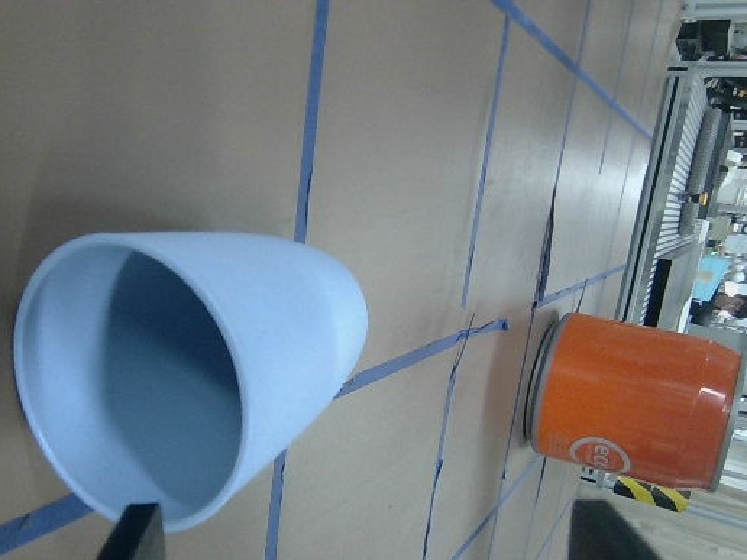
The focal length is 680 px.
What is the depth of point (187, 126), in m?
0.230
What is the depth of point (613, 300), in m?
1.226
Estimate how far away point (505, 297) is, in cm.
61.8
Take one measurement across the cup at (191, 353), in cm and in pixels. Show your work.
True size ≈ 7.7 cm
Edges: (191, 232), (191, 525)
Size in the image = 525 - 232 = 293 px
